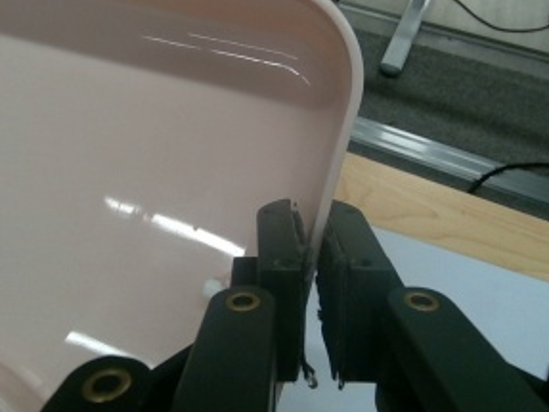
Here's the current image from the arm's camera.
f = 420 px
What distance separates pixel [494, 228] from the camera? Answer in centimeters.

It's about 33.2 cm away.

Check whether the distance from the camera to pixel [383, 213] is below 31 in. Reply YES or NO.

YES

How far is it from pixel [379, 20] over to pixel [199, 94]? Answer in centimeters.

It comes to 147.4 cm.

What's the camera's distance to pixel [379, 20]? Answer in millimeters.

1457 mm, roughly.

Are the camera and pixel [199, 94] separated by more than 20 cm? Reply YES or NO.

NO

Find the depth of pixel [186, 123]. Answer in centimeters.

Roughly 17.3 cm from the viewpoint.

